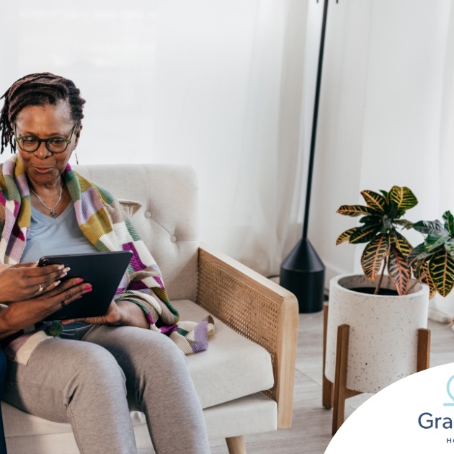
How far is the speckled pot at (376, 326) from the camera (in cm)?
229.1
